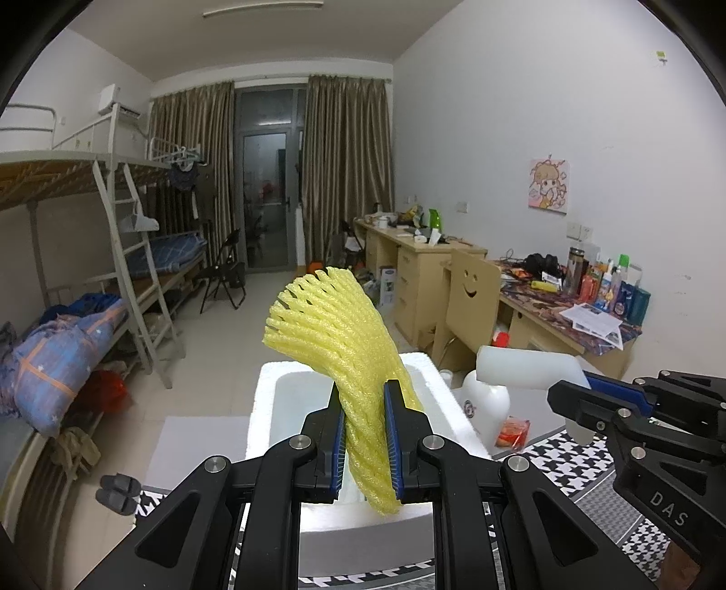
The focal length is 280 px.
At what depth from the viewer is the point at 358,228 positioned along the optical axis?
3301 millimetres

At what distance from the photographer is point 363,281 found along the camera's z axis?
250.9 cm

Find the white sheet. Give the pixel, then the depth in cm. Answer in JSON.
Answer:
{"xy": [527, 366], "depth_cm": 13.3}

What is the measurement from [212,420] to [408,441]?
0.419m

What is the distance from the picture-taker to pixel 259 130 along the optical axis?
2.902 meters

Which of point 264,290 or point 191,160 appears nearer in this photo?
point 191,160

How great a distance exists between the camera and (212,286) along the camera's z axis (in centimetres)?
304.6

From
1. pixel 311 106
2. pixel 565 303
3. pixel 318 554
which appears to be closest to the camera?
pixel 318 554

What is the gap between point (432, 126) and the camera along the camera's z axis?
2.255m

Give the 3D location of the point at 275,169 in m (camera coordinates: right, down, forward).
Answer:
(-1.180, -1.925, 3.195)

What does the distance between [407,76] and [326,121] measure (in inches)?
47.48

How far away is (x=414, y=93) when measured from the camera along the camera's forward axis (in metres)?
2.426

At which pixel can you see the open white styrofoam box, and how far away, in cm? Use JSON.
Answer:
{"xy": [268, 395], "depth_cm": 22.9}

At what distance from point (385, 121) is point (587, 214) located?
3078mm

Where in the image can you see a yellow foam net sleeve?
(338, 336)

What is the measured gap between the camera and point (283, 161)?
317.2 centimetres

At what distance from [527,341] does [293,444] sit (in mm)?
1017

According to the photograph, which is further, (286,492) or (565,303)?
(565,303)

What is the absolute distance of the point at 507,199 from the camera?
154.1cm

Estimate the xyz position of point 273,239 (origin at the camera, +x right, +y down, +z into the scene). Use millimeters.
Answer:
(-1250, -1043, 3571)
